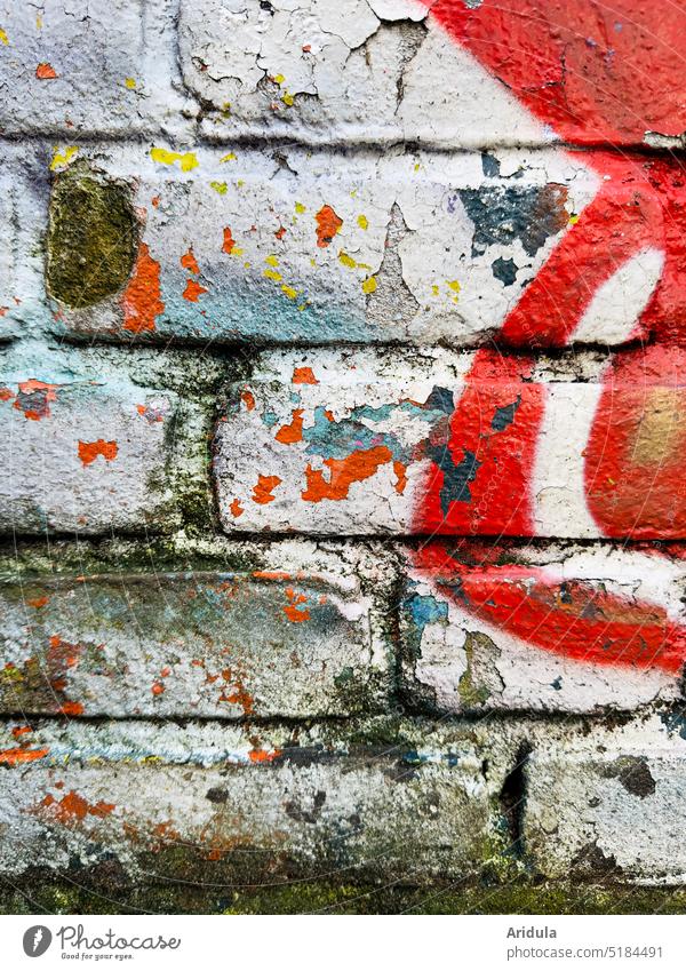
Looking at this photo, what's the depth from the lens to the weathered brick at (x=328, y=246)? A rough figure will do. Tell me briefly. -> 388mm from the camera.
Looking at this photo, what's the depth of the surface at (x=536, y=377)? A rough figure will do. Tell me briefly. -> 395mm from the camera.
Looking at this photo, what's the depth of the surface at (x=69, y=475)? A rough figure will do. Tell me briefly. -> 400mm from the camera.
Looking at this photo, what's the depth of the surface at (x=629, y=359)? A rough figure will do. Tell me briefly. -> 395mm from the camera.
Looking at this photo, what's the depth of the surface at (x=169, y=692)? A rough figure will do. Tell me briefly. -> 411mm from the camera.
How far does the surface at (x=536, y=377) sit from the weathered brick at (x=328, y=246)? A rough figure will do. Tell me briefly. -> The distance is about 97mm.
